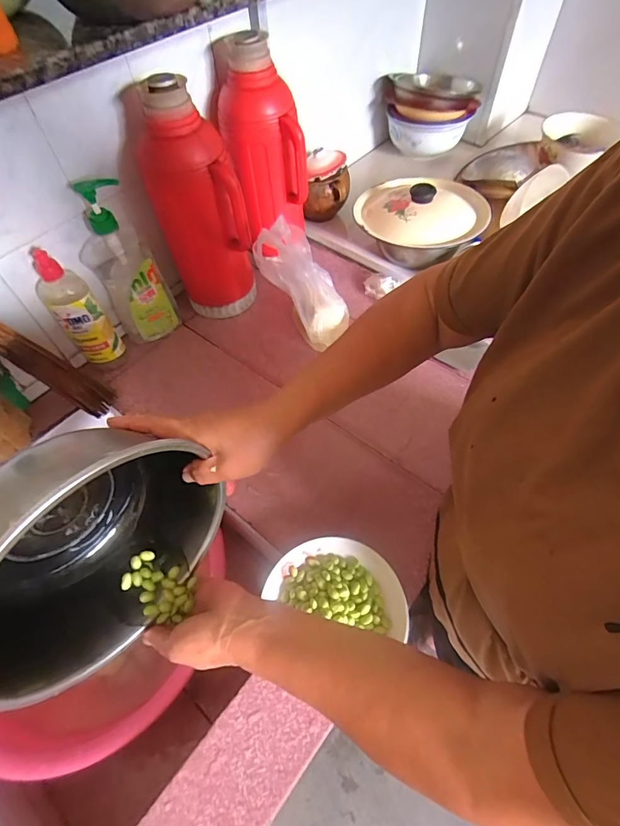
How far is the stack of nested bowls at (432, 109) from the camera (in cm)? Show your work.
Endpoints: (384, 102), (481, 102)
True size ≈ 23.0 cm
Apparent size = 481 − 384 = 97 px
Focal length ≈ 420 px
Distance = focal length × true size ÷ apparent size = 420 × 23.0 ÷ 97 = 99.6 cm
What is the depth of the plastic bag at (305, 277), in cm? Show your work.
Endpoints: (265, 229), (338, 338)
True size ≈ 22.4 cm
Apparent size = √((338 − 265)² + (338 − 229)²) = 131 px
Distance = focal length × true size ÷ apparent size = 420 × 22.4 ÷ 131 = 71.8 cm
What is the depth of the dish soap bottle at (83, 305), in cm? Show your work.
Endpoints: (31, 247), (114, 361)
True size ≈ 22.7 cm
Apparent size = √((114 − 31)² + (361 − 247)²) = 141 px
Distance = focal length × true size ÷ apparent size = 420 × 22.7 ÷ 141 = 67.6 cm
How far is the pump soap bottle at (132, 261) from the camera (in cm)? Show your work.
Endpoints: (79, 180), (156, 340)
True size ≈ 29.2 cm
Apparent size = √((156 − 79)² + (340 − 180)²) = 178 px
Distance = focal length × true size ÷ apparent size = 420 × 29.2 ÷ 178 = 68.9 cm
